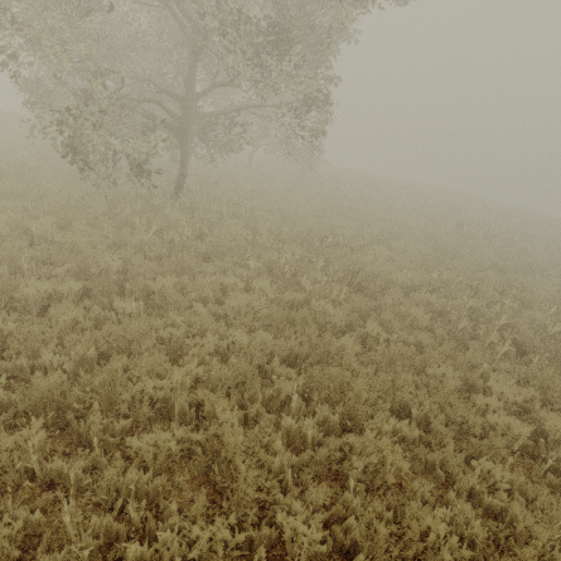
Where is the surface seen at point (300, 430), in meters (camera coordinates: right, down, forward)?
(0.24, 1.83, 4.97)

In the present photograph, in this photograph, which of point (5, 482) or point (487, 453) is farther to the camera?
point (487, 453)

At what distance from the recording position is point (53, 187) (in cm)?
1148

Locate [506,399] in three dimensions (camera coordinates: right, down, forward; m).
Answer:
(3.50, 1.84, 6.44)

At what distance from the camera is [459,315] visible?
8.67 meters

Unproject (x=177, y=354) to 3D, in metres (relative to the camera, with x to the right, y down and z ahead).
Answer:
(-1.61, 1.15, 6.22)

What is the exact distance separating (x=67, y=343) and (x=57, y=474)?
73.9 inches

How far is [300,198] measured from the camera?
61.1ft

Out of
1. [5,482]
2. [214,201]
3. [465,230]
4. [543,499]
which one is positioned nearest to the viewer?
[5,482]

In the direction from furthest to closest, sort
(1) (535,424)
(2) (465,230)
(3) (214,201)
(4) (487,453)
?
(2) (465,230) → (3) (214,201) → (1) (535,424) → (4) (487,453)

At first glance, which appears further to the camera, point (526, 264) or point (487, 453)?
point (526, 264)

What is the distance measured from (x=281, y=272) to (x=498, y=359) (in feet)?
15.7

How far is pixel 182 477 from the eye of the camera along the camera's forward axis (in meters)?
4.23

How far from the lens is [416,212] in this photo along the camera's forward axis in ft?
76.3

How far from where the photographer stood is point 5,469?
350cm

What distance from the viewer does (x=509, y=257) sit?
17.4 metres

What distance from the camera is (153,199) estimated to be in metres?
12.3

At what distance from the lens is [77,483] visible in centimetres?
381

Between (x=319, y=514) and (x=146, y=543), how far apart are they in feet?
5.13

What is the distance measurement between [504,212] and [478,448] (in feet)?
111

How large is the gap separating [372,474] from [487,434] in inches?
96.2

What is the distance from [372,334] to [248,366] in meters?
2.75

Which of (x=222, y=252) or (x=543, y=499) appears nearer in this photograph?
(x=543, y=499)
